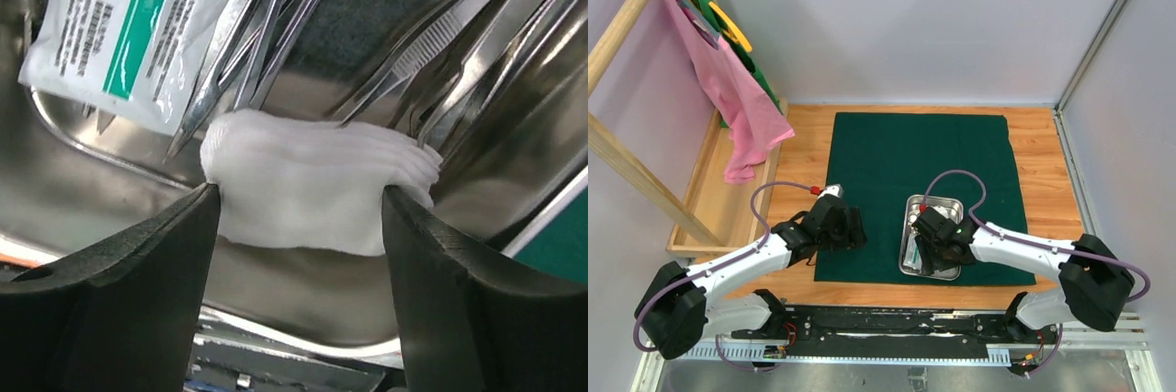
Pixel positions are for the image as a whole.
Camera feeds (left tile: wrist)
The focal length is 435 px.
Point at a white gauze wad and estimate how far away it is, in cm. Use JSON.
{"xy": [310, 173], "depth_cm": 13.8}
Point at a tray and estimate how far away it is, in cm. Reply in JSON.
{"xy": [297, 290], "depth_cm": 15.4}
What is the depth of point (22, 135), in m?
0.14
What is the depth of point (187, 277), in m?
0.11
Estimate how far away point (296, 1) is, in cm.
12.7
